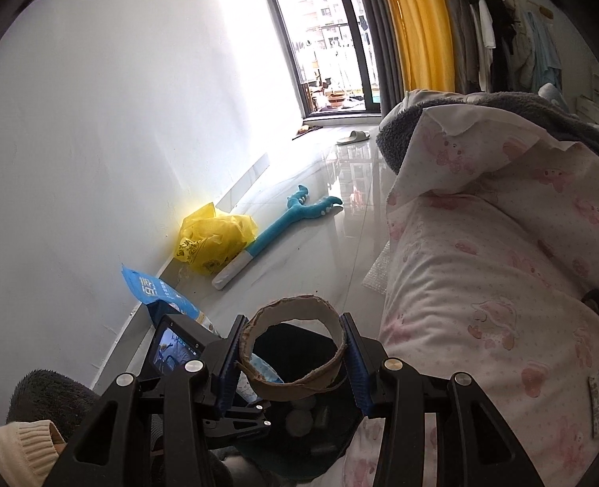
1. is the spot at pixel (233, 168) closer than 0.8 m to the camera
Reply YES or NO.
NO
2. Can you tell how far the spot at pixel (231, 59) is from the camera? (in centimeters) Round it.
110 cm
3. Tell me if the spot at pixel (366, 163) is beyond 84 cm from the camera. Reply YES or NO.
YES
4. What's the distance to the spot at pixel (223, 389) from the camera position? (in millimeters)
68 mm
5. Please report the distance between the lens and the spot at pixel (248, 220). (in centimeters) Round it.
97 cm
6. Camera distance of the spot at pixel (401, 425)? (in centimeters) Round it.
5 cm
